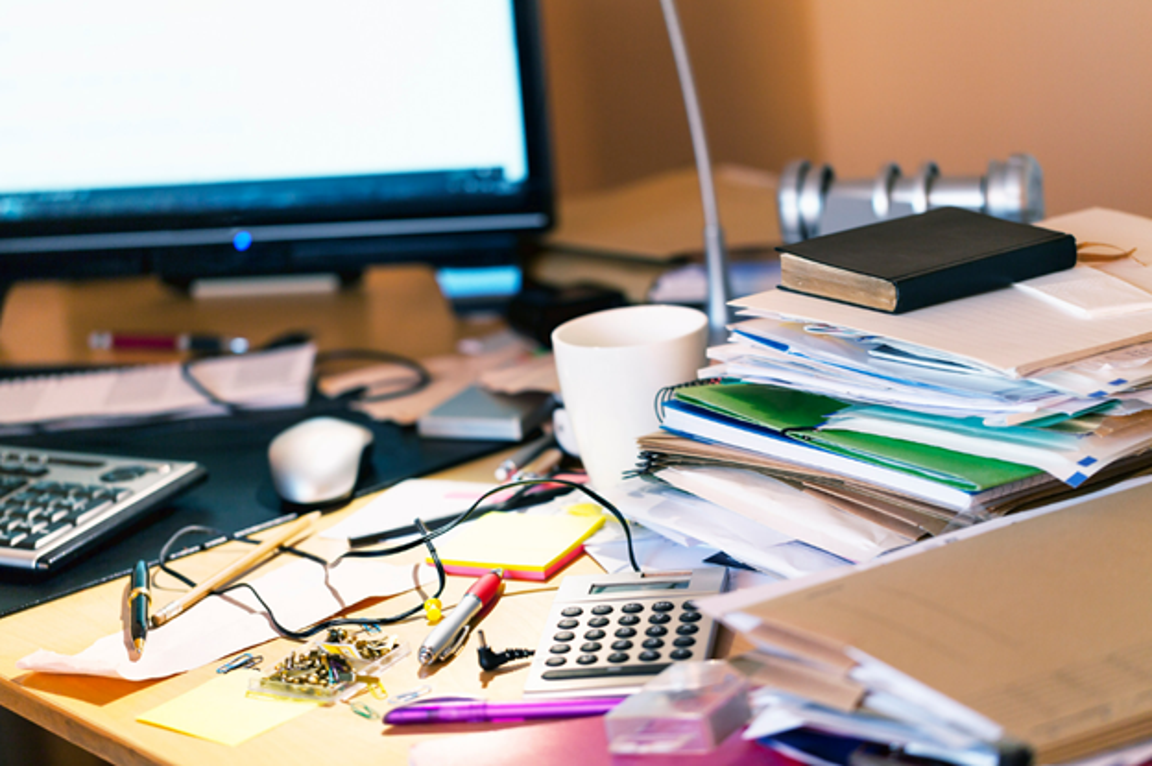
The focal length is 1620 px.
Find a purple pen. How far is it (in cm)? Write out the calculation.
Position in the image: (499, 711)
Edges: (384, 717), (623, 698)
Size in the image = sqrt((623 - 384)^2 + (717 - 698)^2) = 240 px
Actual size: about 12.8 cm
Depth = focal length * actual size / size in the image = 1620 * 12.8 / 240 = 86.4 cm
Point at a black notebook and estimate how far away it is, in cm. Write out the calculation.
Position in the image: (922, 259)
Edges: (781, 274), (1073, 248)
Size in the image = sqrt((1073 - 781)^2 + (274 - 248)^2) = 293 px
Actual size: about 17.5 cm
Depth = focal length * actual size / size in the image = 1620 * 17.5 / 293 = 96.8 cm
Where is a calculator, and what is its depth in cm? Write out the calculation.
Position in the image: (623, 630)
Edges: (530, 669), (726, 584)
Size in the image = sqrt((726 - 530)^2 + (669 - 584)^2) = 214 px
Actual size: about 12.0 cm
Depth = focal length * actual size / size in the image = 1620 * 12.0 / 214 = 90.8 cm
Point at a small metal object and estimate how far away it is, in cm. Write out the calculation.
Position in the image: (903, 196)
Edges: (778, 203), (1042, 187)
Size in the image = sqrt((1042 - 778)^2 + (203 - 187)^2) = 264 px
Actual size: about 19.9 cm
Depth = focal length * actual size / size in the image = 1620 * 19.9 / 264 = 122.1 cm
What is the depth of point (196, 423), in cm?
137.9
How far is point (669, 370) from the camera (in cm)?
106.1
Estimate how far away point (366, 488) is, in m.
1.183
